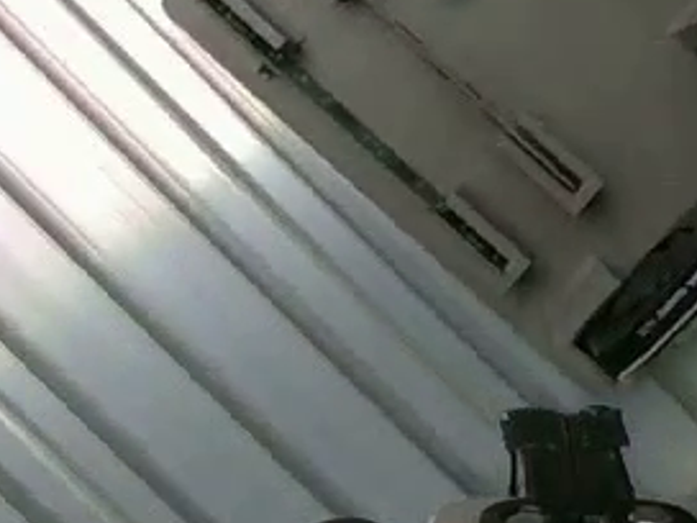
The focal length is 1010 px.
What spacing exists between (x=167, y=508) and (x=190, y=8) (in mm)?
178

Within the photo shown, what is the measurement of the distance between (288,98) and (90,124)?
2.85 inches

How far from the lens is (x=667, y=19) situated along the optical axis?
0.331 metres

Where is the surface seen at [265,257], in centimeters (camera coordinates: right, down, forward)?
(-2.8, -0.2, 37.0)

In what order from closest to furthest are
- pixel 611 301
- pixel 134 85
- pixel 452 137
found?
pixel 611 301, pixel 452 137, pixel 134 85

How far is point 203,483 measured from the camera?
1.258 ft

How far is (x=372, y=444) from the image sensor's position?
37.3 cm

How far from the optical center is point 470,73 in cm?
34.3

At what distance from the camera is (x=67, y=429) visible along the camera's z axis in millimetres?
388

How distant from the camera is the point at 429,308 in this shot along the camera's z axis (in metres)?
0.364

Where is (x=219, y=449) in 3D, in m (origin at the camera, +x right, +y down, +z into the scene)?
(-0.044, 0.066, 0.381)

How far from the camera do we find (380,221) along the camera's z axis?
363 millimetres

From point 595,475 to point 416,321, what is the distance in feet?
0.763

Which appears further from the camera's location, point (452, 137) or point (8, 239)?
point (8, 239)

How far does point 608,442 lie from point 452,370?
22.2cm

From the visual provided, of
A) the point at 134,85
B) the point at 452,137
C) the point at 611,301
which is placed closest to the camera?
the point at 611,301

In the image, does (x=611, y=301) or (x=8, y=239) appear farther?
(x=8, y=239)

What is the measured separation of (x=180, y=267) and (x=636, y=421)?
0.172 m

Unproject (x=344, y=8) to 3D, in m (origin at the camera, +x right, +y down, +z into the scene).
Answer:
(-0.001, -0.087, 0.346)

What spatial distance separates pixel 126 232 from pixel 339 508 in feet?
0.408

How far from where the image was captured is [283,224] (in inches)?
14.48

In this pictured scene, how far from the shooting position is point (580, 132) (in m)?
0.339

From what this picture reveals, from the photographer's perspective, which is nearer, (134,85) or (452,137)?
(452,137)
